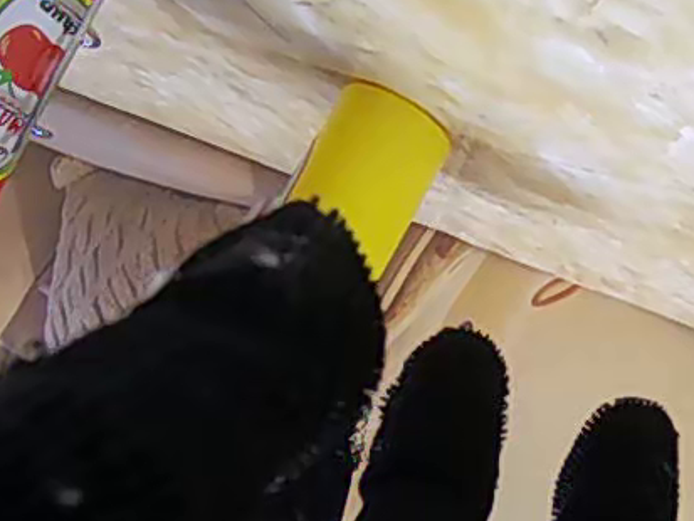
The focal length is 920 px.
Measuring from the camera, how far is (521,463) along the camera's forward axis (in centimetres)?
48.5

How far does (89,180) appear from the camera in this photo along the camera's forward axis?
29.34 inches

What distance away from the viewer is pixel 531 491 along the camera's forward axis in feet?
1.558

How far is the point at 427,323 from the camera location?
0.543 m

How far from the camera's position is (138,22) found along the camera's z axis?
45.3 cm

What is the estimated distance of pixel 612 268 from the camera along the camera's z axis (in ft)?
1.405

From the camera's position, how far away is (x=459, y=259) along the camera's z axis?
0.555 m

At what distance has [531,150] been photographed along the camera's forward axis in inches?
12.84

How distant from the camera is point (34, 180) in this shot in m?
0.767
